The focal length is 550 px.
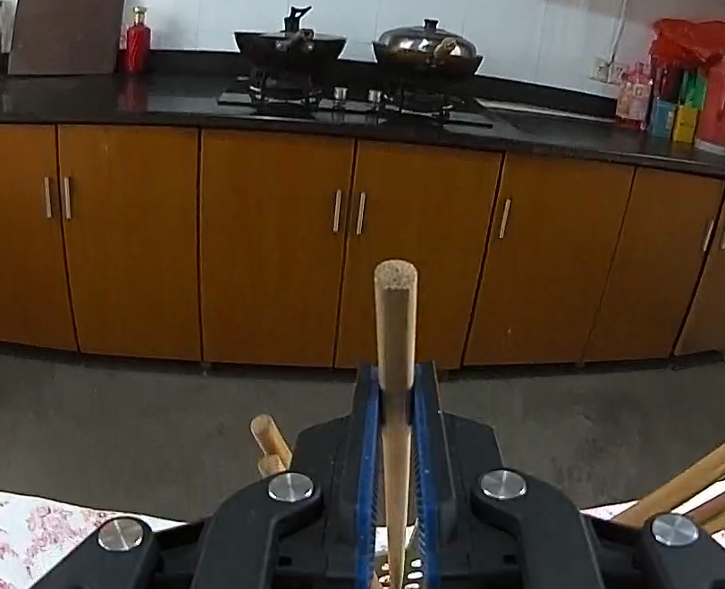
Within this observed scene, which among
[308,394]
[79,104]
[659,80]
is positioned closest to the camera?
[79,104]

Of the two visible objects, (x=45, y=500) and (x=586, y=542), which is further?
(x=45, y=500)

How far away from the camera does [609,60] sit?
1.739 metres

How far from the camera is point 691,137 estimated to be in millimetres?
1649

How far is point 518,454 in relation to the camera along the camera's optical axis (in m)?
1.368

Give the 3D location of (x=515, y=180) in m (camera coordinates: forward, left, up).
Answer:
(1.344, -0.388, 0.286)

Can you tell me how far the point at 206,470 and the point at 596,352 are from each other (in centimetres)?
121.7

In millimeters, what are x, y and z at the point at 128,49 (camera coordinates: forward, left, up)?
(1510, 756, 752)

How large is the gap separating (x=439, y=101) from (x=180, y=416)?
3.631 ft

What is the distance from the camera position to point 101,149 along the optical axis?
46.67 inches

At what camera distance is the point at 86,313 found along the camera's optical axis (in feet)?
4.566

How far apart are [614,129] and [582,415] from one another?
947 mm

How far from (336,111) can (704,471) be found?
1.251 meters

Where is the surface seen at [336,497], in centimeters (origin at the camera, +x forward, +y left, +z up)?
(8.3, 0.4, -3.2)

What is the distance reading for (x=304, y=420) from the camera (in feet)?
4.673

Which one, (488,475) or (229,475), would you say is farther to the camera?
(229,475)

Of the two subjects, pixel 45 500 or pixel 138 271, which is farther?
pixel 138 271

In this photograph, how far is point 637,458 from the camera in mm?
1346

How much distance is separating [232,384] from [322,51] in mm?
938

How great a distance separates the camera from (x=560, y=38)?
169.5 cm

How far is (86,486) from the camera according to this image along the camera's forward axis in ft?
3.606

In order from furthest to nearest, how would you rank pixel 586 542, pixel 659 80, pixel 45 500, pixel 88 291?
pixel 659 80, pixel 88 291, pixel 45 500, pixel 586 542

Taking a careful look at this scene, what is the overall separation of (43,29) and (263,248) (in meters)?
1.089
